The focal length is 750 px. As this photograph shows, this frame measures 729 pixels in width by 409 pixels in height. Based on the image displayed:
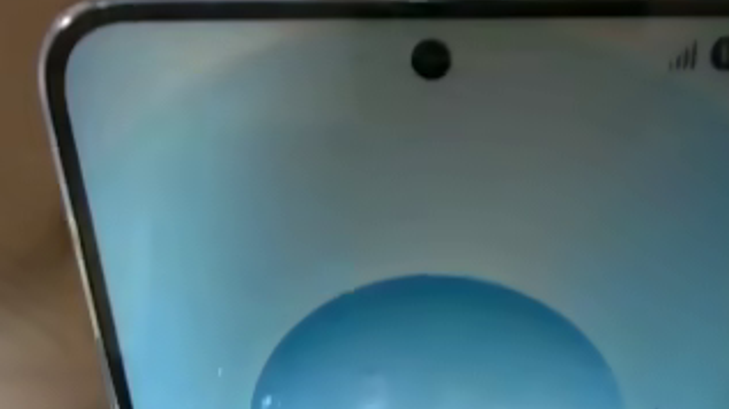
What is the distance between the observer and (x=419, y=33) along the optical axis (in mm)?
68

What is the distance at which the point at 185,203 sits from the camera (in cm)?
7.6

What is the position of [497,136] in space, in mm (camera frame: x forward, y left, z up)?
(70, -13, 6)

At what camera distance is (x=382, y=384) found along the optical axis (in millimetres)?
79

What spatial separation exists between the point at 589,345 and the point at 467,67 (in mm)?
31

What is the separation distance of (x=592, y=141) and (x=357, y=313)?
0.03 m

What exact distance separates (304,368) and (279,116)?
1.06 inches

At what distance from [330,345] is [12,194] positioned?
1.038 ft

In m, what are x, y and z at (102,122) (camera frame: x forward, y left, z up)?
(0.076, 0.025, 0.008)

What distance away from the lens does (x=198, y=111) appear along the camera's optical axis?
0.07 meters

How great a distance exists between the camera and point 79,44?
7.4 centimetres

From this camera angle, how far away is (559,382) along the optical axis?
0.08 metres

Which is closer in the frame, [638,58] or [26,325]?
[638,58]

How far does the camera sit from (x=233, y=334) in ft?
0.26

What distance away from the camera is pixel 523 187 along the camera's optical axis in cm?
7.1

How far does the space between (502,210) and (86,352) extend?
47.7 centimetres

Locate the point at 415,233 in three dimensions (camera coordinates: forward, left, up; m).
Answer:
(0.074, -0.005, -0.003)

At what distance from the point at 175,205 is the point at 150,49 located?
0.01m

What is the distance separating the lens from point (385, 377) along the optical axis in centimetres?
7.9

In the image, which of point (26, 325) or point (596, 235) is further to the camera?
point (26, 325)
